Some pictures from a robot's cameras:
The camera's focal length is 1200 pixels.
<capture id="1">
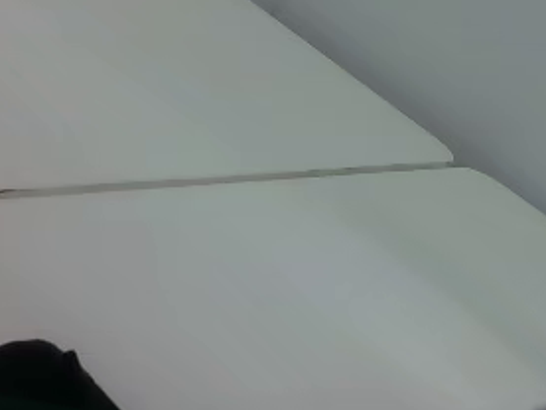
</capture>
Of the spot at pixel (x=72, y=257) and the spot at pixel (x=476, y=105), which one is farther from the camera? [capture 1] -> The spot at pixel (x=476, y=105)
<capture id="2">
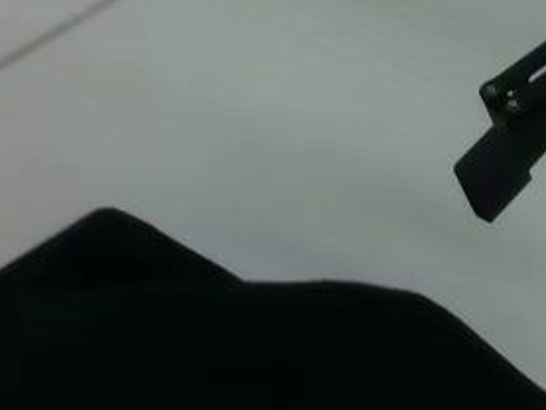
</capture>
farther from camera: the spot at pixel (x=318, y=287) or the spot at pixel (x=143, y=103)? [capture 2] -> The spot at pixel (x=143, y=103)
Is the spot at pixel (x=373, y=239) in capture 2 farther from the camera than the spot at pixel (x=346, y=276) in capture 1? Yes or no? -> No
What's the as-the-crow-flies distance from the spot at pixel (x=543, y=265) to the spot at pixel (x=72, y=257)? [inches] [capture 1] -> 15.2 in
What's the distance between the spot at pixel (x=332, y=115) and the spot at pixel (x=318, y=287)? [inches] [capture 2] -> 5.2 in
